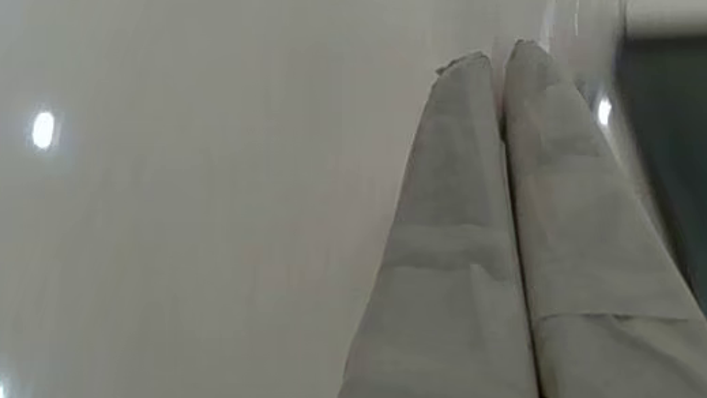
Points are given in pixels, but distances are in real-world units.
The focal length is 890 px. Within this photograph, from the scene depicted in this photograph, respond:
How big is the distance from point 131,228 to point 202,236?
0.138 feet

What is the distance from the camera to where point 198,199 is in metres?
0.537

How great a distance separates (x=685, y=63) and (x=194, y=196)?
34.5cm

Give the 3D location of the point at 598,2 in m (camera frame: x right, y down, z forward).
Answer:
(0.117, -0.094, 0.407)

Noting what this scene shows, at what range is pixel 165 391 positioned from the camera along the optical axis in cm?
47.1

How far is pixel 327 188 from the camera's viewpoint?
1.780 ft

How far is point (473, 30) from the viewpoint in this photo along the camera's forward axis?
2.034 ft

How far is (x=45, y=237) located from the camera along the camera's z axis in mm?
523

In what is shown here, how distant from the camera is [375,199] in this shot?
53.6cm

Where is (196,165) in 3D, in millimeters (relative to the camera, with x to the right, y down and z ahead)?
(-98, -21, 552)

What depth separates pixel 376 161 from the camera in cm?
55.5

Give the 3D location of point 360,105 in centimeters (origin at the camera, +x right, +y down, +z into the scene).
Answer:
(0.4, -6.2, 58.1)

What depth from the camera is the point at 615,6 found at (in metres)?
0.416

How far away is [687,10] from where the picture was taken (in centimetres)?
63.0
